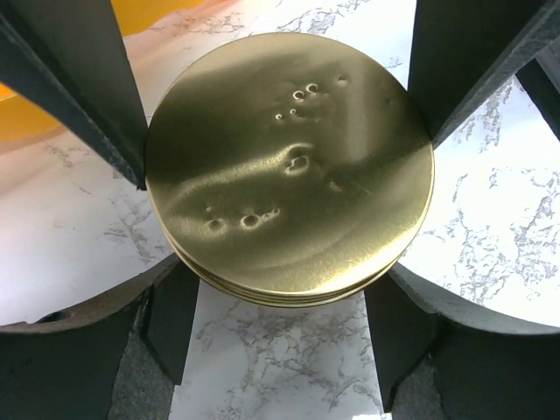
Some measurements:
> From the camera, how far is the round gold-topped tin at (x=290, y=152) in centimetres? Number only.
9.4
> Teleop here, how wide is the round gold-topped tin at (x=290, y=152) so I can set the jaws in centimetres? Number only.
7.7
